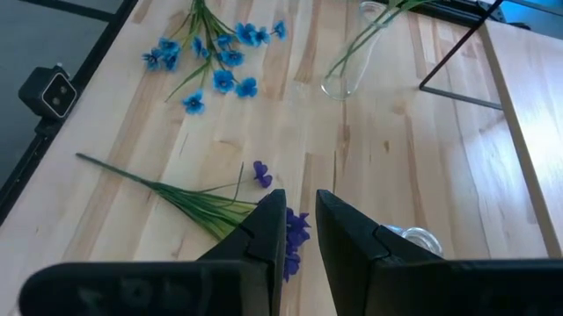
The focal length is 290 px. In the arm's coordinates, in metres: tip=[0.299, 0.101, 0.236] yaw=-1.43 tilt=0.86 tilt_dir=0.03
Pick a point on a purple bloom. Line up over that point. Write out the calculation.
Purple bloom: pixel (265, 178)
Where the gripper would land: (260, 274)
Offset right in the picture ≈ 0.001 m
Offset up in the picture ≈ 0.117 m
Picture right, in the arm's axes = (cos(yaw), sin(yaw)) = (cos(-1.43), sin(-1.43)) = (0.140, -0.990)
Picture up, in the arm's axes = (-sin(yaw), cos(yaw)) = (0.990, 0.140)
Move = offset right * picture right + offset up * picture up = 0.001 * (0.140, -0.990) + 0.117 * (0.990, 0.140) = (0.116, 0.015) m
Target = tip + move = (0.299, 0.101) + (0.116, 0.015) = (0.415, 0.116) m
Distance to move = sqrt(0.116^2 + 0.015^2) = 0.117 m
Lined up before the move (within 0.02 m)? 0.117 >= 0.02, so no
